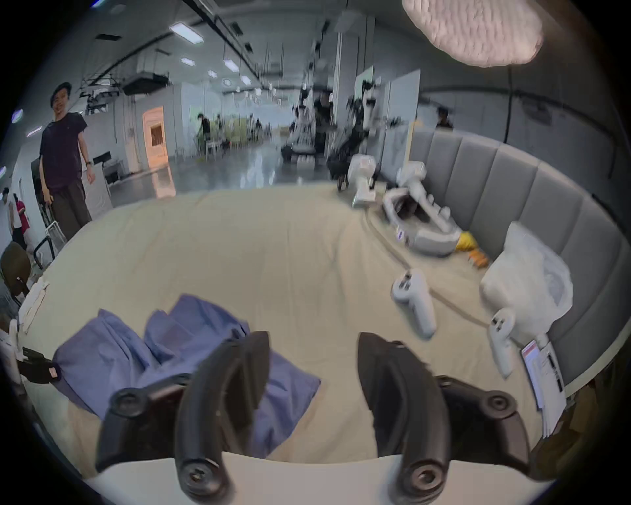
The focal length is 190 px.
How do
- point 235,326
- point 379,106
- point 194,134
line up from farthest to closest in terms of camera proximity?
point 194,134 → point 379,106 → point 235,326

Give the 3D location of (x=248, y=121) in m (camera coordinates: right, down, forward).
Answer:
(-2.218, -4.341, 4.929)

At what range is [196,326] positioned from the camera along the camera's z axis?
0.249 meters

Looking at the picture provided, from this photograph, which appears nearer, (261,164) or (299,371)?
(299,371)

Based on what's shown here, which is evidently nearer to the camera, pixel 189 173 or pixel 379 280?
pixel 379 280

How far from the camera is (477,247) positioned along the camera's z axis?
451mm

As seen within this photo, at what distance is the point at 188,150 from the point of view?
15.292ft

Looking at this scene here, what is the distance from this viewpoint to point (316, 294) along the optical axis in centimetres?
32.8

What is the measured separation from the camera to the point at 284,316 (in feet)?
0.946

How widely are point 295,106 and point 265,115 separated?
2854 mm

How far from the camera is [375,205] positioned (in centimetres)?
65.5

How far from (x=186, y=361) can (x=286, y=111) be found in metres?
6.713

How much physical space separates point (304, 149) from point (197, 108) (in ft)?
15.904

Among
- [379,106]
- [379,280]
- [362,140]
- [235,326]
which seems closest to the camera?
[235,326]

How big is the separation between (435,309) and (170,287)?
21.01 inches

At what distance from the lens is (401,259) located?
41.7 cm

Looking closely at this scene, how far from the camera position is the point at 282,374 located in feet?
0.691

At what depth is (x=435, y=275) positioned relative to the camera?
0.377 metres

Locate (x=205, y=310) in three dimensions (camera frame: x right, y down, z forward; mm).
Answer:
(-183, 96, 268)

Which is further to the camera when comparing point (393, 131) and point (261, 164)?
point (261, 164)

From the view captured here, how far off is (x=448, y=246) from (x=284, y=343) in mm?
447

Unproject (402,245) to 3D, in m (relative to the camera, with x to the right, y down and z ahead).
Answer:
(0.234, -0.020, 0.466)

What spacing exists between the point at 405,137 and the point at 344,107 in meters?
3.310
